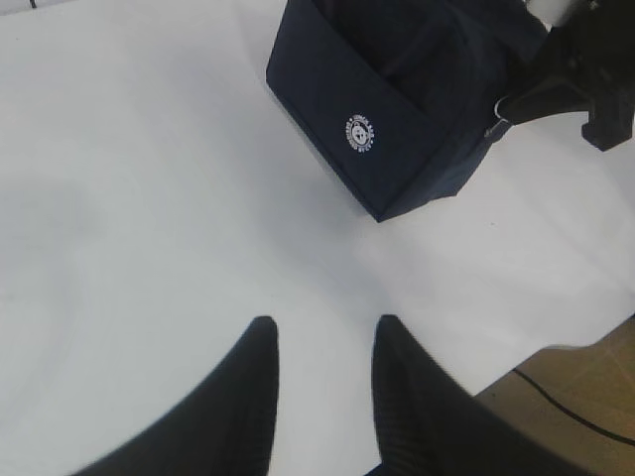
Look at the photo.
### Is the gap between the fingertips and the round white logo smaller than 0.48 m? True or false?
true

